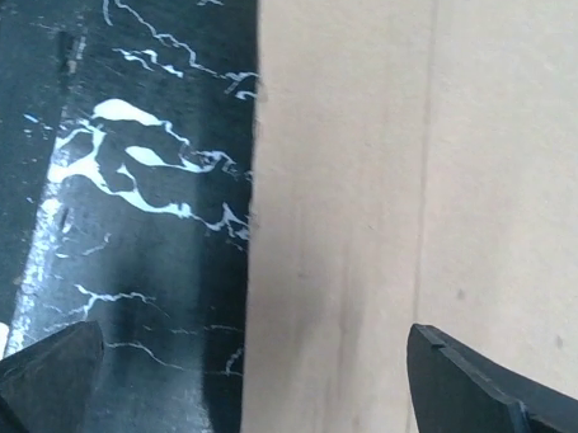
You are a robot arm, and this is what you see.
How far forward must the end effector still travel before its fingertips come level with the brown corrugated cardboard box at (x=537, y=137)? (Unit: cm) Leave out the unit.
7.6
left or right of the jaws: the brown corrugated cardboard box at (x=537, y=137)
right
